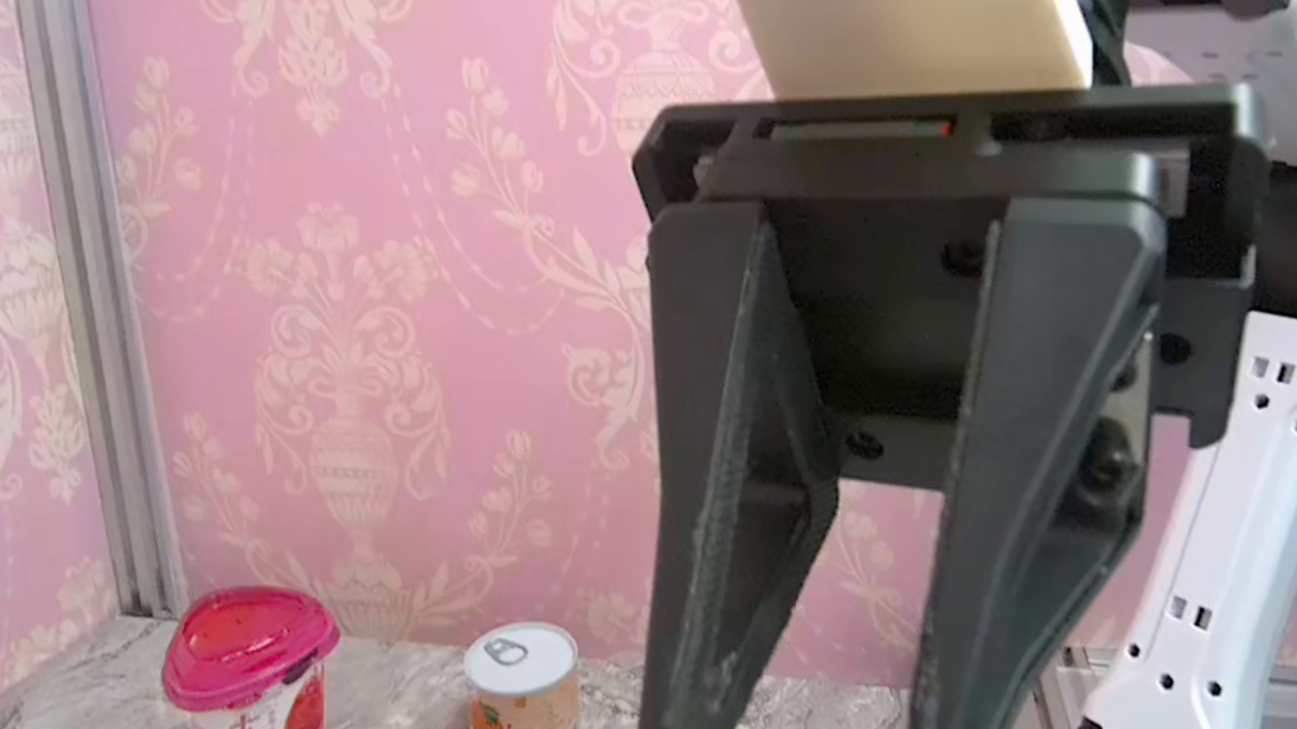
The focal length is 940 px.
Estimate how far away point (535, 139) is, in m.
0.706
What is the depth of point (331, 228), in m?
0.749
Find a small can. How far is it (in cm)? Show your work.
Pixel: (522, 661)
Edge pixels: (471, 698), (578, 698)
Size in pixels = 578 − 471 = 107 px
Actual size ≈ 6.9 cm
Distance from the camera = focal length × actual size ÷ size in pixels = 940 × 6.9 ÷ 107 = 60.6 cm
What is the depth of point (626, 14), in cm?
67.2
